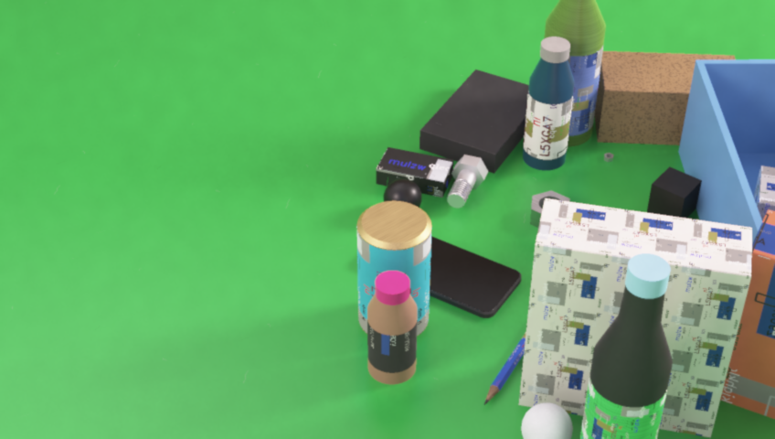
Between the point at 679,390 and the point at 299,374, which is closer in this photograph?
the point at 679,390

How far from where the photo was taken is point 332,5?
1639 millimetres

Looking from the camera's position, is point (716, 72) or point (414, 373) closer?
point (414, 373)

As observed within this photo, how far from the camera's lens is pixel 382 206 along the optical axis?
1.128 m

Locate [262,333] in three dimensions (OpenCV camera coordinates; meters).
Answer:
(-0.117, 0.106, 1.176)

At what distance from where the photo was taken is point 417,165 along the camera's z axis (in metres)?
1.338

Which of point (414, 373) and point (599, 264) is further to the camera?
point (414, 373)

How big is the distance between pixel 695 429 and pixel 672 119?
0.423 m

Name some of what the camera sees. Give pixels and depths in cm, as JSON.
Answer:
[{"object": "can", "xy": [394, 250], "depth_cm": 108.9}, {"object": "box", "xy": [416, 170], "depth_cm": 133.1}]

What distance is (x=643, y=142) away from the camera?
1.404m

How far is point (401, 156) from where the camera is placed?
1.350 m

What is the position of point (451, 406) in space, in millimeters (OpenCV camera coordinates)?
(56, 164, 1107)

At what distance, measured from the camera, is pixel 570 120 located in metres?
1.379

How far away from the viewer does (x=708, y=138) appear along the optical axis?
4.162ft

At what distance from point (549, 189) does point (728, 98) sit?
21.4cm

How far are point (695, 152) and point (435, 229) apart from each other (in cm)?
28.7

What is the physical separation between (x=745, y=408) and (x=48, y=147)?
789 mm

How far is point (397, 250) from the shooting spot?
42.89 inches
